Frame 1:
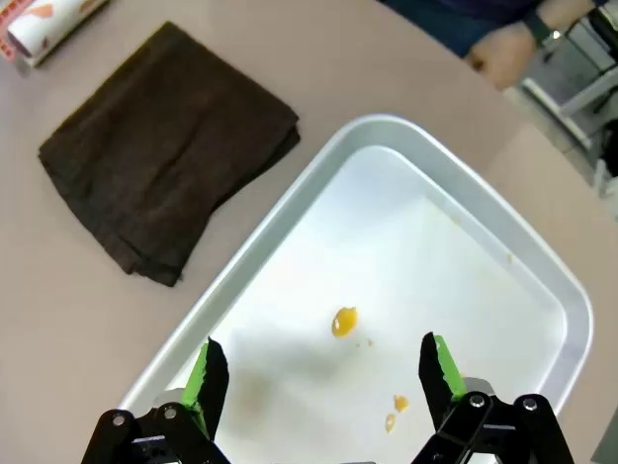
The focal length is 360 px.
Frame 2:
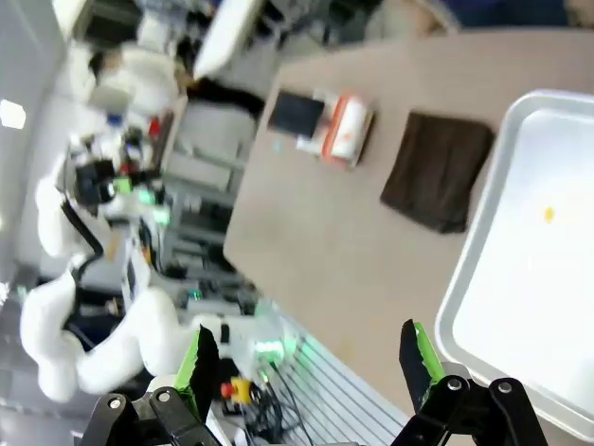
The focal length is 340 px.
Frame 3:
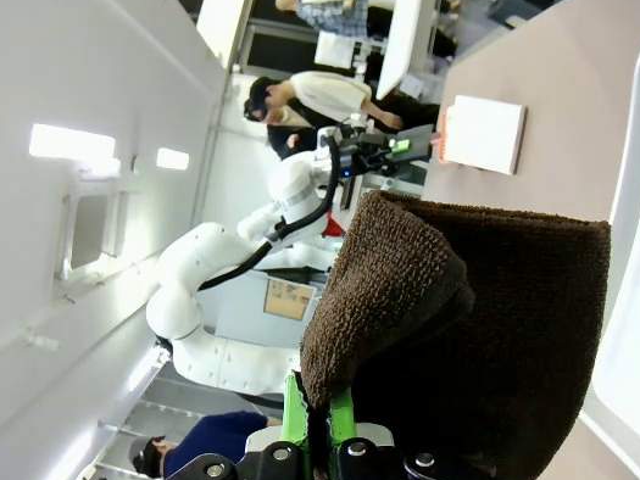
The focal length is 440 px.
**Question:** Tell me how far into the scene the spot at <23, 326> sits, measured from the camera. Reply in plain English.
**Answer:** In camera coordinates, the spot at <23, 326> has a depth of 86.0 in.

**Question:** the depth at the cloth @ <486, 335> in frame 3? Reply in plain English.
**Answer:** The cloth @ <486, 335> in frame 3 is at a depth of 5.0 in.

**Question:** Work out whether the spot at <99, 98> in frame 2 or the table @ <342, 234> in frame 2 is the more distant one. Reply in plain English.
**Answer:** Between the spot at <99, 98> in frame 2 and the table @ <342, 234> in frame 2, the one lying at greater depth is the spot at <99, 98> in frame 2.

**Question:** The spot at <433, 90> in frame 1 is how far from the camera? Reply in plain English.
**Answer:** The camera depth at the spot at <433, 90> in frame 1 is 11.4 in.

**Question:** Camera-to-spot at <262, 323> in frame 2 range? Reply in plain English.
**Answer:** From where the picture was taken, the spot at <262, 323> in frame 2 is about 36.3 in away.

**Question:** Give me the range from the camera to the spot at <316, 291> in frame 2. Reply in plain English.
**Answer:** The spot at <316, 291> in frame 2 lies at roughly 25.6 in from the camera.

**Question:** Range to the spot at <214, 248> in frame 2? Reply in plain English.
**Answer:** The spot at <214, 248> in frame 2 appears at a camera distance of 101.7 in.

